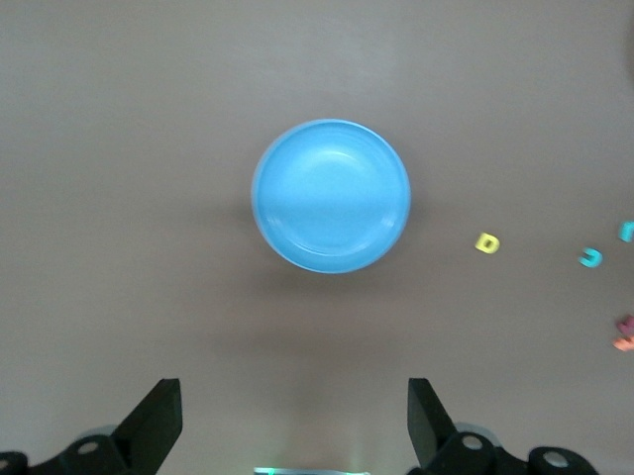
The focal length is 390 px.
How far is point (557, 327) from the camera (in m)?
0.555
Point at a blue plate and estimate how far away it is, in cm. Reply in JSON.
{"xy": [331, 195], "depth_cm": 50.4}
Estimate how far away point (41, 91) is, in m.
0.477
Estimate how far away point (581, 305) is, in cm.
54.5
